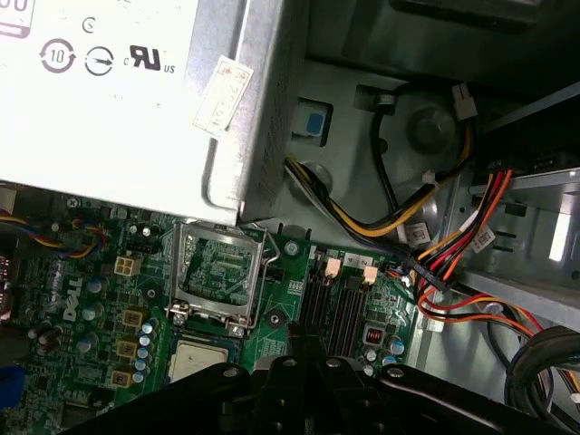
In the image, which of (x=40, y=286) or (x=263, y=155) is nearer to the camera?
(x=263, y=155)

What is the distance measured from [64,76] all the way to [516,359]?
8.23 inches

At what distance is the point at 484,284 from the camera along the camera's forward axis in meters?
0.17

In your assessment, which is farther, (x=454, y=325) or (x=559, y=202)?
(x=454, y=325)

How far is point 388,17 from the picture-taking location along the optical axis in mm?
158

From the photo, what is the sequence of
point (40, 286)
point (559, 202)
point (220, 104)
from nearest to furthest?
point (220, 104)
point (559, 202)
point (40, 286)

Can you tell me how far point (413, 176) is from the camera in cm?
22.1

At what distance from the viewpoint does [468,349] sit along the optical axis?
0.752 ft

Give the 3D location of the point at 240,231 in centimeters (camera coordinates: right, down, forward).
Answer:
(-2.8, 0.4, 20.9)

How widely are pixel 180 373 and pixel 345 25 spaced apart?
208 mm

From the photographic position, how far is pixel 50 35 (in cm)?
6.9

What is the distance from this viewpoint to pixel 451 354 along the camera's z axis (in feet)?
0.75

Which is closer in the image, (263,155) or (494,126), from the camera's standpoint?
(263,155)

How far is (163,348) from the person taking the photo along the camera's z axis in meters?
0.21

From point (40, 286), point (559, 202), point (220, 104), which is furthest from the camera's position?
point (40, 286)

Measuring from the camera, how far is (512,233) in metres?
0.21

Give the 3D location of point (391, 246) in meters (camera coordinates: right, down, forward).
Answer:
(0.059, 0.012, 0.204)

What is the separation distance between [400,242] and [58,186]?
0.18 metres

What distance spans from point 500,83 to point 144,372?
0.863ft

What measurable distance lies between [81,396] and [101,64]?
220 millimetres

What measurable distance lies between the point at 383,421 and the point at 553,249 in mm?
200

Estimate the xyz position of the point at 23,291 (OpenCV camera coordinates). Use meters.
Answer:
(-0.161, 0.041, 0.215)

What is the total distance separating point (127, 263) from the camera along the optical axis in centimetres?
20.3
